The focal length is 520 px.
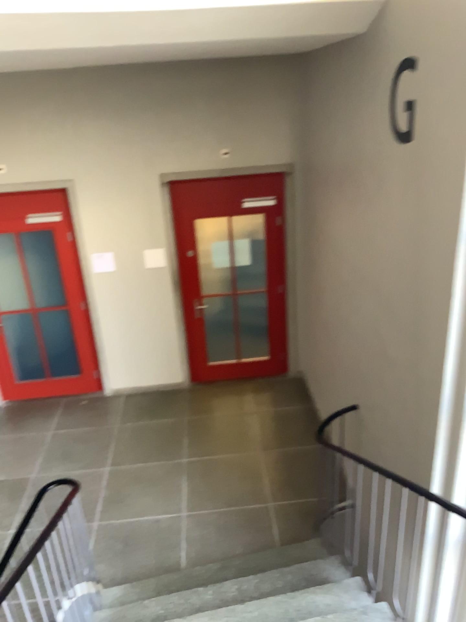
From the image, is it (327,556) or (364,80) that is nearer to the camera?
(364,80)

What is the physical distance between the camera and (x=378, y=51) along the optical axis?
2924mm

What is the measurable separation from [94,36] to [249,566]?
3.39m

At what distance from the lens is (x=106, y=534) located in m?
4.12

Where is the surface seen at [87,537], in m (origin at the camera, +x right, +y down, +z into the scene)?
(-1.14, 1.78, 4.09)

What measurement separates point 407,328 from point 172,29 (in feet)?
6.63

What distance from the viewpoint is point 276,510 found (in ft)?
14.0

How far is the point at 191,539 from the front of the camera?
405 cm

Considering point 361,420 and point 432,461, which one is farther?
point 361,420

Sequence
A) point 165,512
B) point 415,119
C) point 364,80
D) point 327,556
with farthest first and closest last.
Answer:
point 165,512 > point 327,556 > point 364,80 > point 415,119

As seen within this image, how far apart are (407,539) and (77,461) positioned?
3.21m

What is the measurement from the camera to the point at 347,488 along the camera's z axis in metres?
3.54

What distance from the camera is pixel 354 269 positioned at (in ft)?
12.4

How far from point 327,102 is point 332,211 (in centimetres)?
83

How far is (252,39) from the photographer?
311 centimetres

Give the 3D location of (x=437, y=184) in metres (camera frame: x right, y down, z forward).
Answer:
(0.91, -0.56, 2.36)

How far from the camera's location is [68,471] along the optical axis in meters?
4.80

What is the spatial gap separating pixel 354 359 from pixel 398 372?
89 cm

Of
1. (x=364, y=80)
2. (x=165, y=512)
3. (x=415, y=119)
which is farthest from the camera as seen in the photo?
(x=165, y=512)

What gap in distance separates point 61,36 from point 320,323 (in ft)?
10.7

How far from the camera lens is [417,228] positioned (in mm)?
2637

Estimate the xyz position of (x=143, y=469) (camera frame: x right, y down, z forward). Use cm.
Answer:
(-84, 148, 485)

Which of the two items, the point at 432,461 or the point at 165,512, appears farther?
the point at 165,512
